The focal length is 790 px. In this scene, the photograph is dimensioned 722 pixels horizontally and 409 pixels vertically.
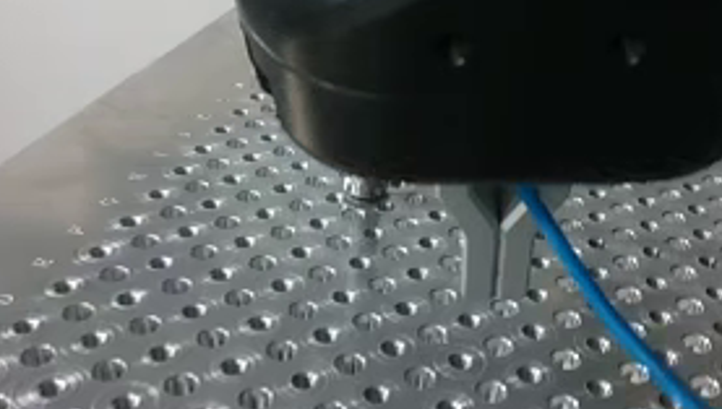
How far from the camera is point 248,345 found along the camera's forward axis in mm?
226

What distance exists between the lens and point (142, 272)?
0.254 m

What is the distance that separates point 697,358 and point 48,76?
138.4 cm

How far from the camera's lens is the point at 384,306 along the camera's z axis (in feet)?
0.802

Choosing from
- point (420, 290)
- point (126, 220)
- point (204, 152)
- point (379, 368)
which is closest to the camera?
point (379, 368)

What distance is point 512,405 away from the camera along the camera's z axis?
209 mm

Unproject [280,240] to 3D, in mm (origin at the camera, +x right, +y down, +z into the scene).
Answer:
(-27, 13, 274)

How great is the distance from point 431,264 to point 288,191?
0.071 m

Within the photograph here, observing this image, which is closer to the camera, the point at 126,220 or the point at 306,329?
the point at 306,329

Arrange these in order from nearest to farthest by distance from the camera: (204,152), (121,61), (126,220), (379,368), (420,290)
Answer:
1. (379,368)
2. (420,290)
3. (126,220)
4. (204,152)
5. (121,61)

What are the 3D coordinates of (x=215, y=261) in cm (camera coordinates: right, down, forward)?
(-4.7, 1.9, 26.1)

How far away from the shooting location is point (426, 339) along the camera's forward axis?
0.234 metres

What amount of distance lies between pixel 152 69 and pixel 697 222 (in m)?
0.264

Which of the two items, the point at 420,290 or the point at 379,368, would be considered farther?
the point at 420,290

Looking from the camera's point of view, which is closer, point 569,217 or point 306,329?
point 306,329

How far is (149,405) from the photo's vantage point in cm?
20.5

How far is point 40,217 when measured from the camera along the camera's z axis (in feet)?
0.914

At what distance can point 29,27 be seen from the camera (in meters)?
1.389

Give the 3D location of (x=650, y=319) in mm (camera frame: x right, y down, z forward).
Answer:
(92, 37, 245)

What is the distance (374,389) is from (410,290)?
4.7cm

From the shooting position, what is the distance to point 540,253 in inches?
10.79

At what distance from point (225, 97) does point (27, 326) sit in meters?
0.171

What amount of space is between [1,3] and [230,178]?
123.4 centimetres
